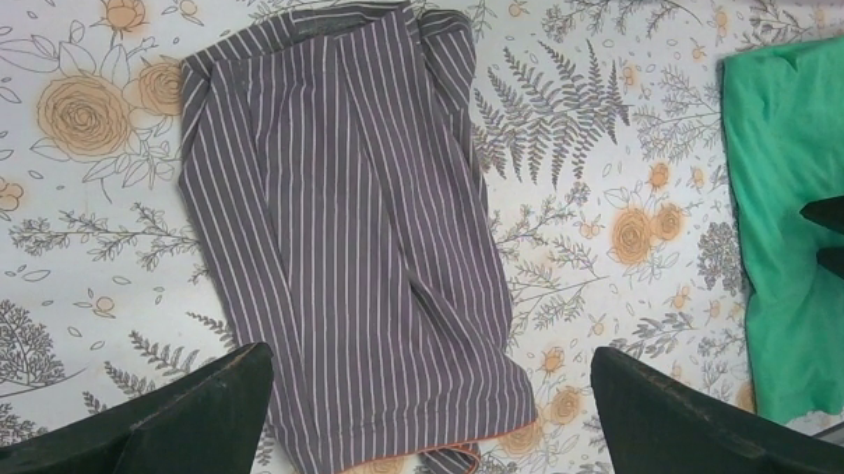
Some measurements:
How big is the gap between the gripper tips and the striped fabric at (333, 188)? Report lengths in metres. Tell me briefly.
The striped fabric is 0.185 metres away.

